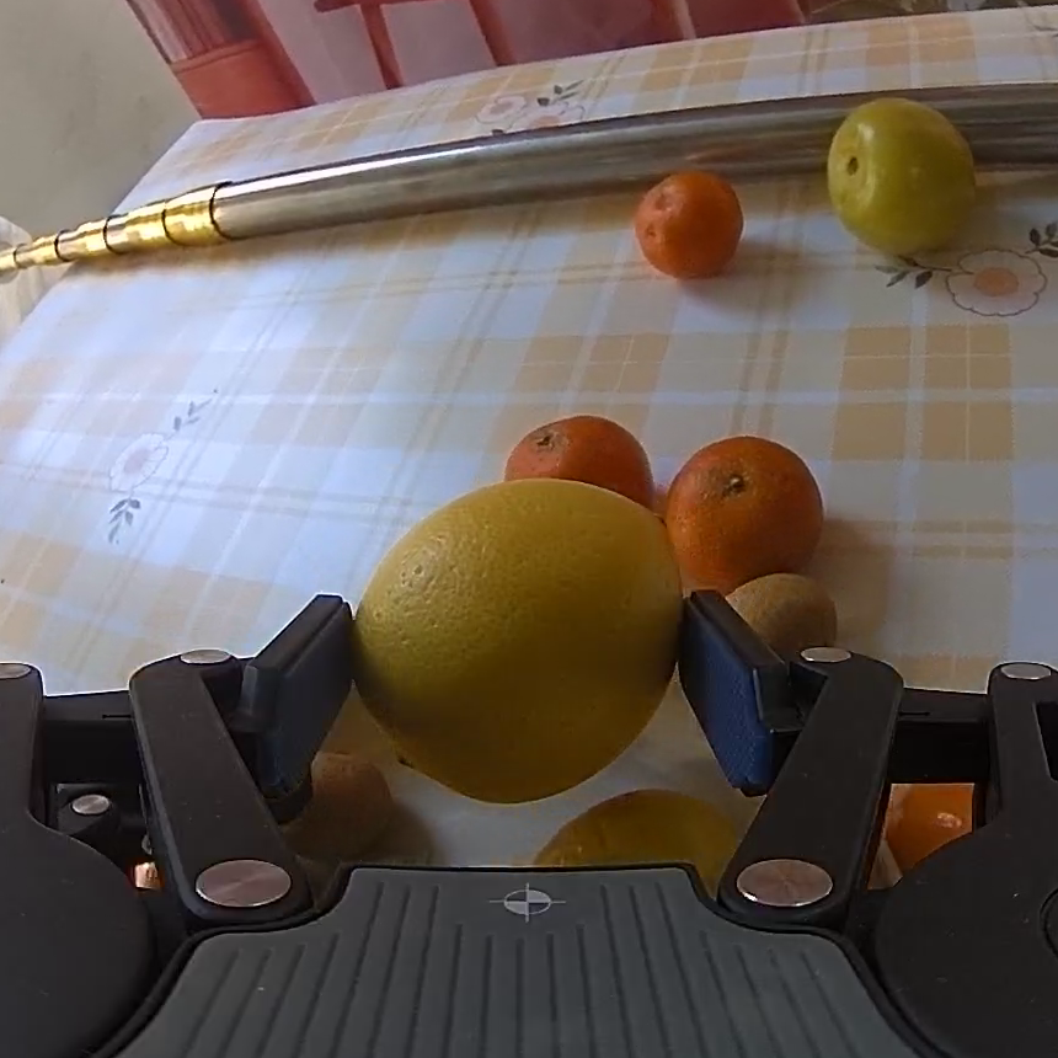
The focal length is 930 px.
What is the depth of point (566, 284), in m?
0.324
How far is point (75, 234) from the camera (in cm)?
51.3
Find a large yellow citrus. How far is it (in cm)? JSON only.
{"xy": [519, 657], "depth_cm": 11.8}
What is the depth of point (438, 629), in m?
0.120
